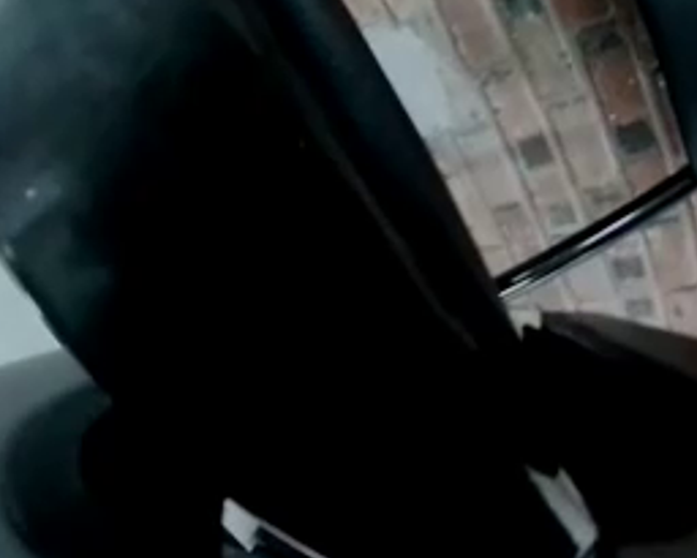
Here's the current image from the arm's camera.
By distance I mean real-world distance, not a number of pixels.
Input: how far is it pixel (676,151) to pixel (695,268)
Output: approx. 17.1 centimetres
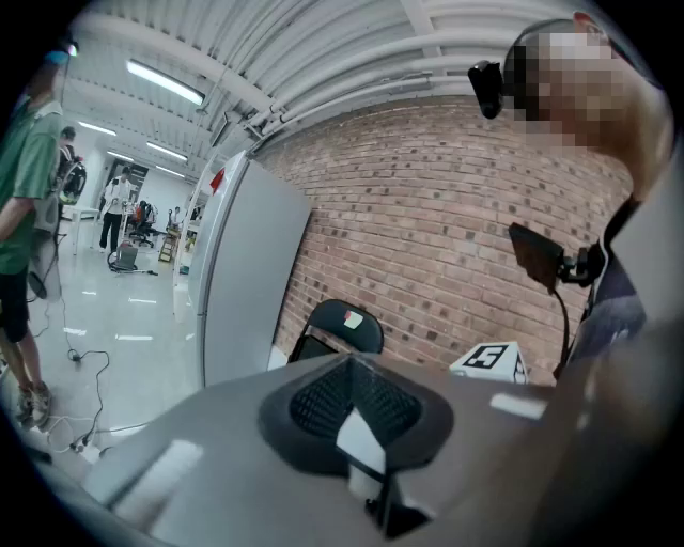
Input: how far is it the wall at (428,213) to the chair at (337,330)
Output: approx. 74.9 centimetres
